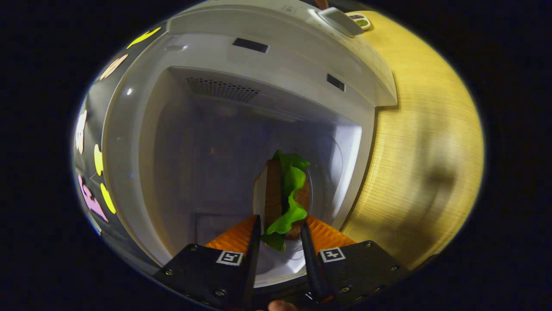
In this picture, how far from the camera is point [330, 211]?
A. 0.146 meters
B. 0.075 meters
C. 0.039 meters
A
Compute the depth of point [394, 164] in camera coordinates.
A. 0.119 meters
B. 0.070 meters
A
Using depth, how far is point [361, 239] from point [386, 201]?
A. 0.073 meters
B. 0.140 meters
A
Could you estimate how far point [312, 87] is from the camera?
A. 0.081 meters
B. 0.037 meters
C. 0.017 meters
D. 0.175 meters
A
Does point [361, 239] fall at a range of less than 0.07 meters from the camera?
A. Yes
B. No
B
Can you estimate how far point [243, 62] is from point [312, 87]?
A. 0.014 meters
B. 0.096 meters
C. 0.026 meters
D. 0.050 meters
D
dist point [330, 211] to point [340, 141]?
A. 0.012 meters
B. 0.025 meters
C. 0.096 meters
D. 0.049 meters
C
